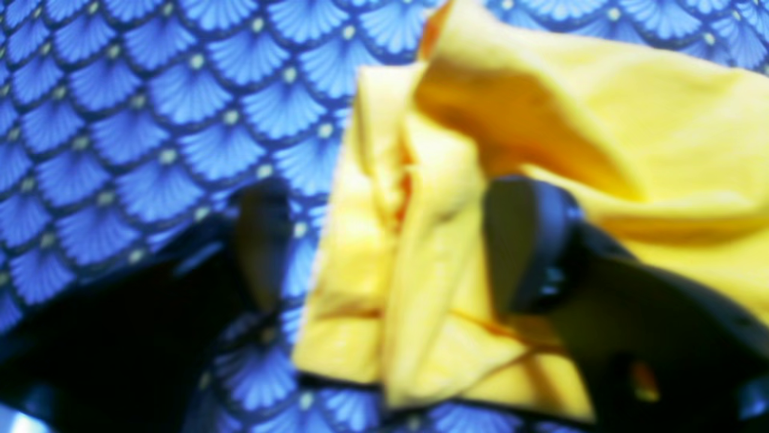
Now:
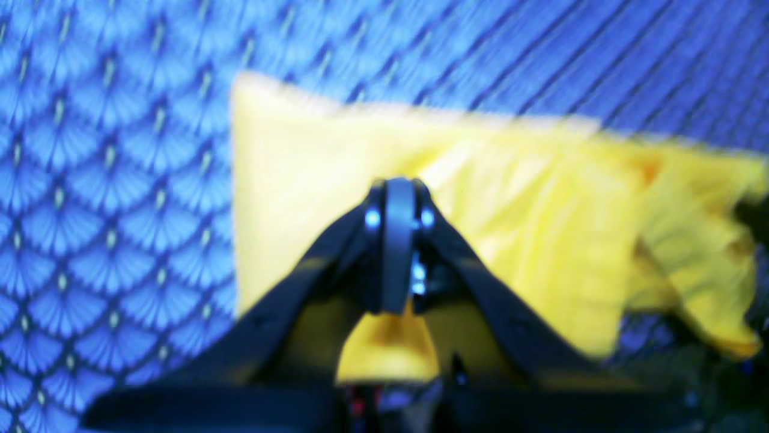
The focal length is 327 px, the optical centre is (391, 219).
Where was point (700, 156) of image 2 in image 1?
out of view
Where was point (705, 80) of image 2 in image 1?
out of view
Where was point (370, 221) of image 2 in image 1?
moved
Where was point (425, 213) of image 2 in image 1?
moved
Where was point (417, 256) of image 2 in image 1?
moved
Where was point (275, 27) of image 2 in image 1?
out of view
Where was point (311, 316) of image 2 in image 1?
on the gripper
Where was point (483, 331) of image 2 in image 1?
on the gripper
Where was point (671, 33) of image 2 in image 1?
out of view
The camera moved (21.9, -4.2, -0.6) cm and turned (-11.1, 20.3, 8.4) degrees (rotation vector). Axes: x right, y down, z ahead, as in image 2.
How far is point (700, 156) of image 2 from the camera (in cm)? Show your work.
Same point in image 1: out of view, so can't triangulate
Depth by eye ≈ 23.2 cm
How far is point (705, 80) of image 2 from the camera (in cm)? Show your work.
Same point in image 1: out of view, so can't triangulate
Depth by eye ≈ 27.9 cm
